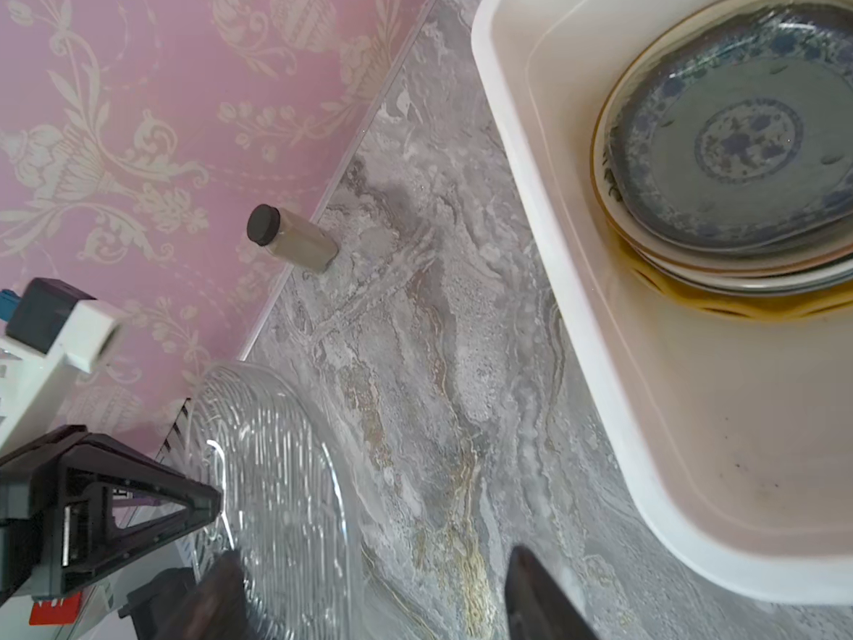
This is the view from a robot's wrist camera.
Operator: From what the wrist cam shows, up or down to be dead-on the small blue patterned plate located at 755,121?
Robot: In image space, the end effector points at the small blue patterned plate located at 755,121 after moving up.
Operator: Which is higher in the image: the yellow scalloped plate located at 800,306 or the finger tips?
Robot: In the image, the yellow scalloped plate located at 800,306 appears higher than the finger tips.
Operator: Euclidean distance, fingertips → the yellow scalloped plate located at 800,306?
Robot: The gap from the gripper tips to the yellow scalloped plate located at 800,306 is around 31.9 cm.
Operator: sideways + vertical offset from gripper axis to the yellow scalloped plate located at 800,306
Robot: The sideways and vertical offset from the gripper's axis to the yellow scalloped plate located at 800,306 is 25.3 cm to the right and 4.5 cm down.
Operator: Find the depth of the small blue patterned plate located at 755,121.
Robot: The small blue patterned plate located at 755,121 appears at a camera distance of 31.0 cm.
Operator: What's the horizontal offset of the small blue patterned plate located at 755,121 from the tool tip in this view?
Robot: To be in line with the small blue patterned plate located at 755,121, the fingertips should slide 24.8 cm to the right.
